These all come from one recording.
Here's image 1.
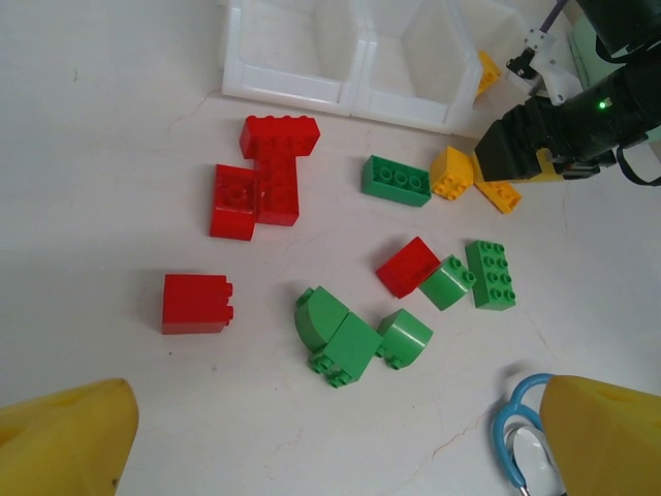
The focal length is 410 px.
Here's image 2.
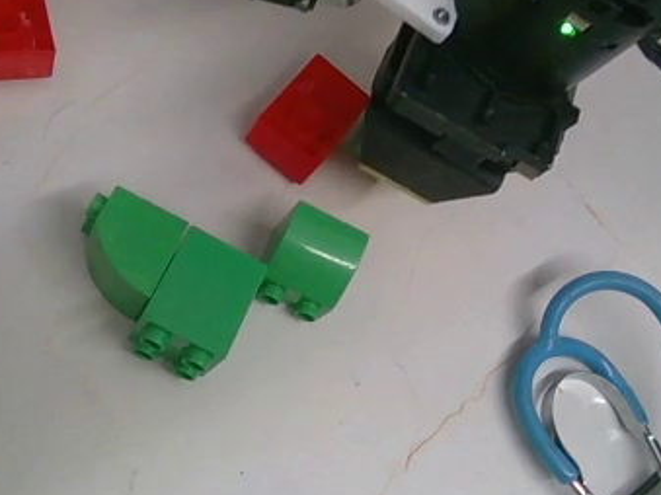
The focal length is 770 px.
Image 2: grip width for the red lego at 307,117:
3.3 centimetres
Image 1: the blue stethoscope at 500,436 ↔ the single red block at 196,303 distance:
25.7 centimetres
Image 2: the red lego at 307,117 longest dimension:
5.1 centimetres
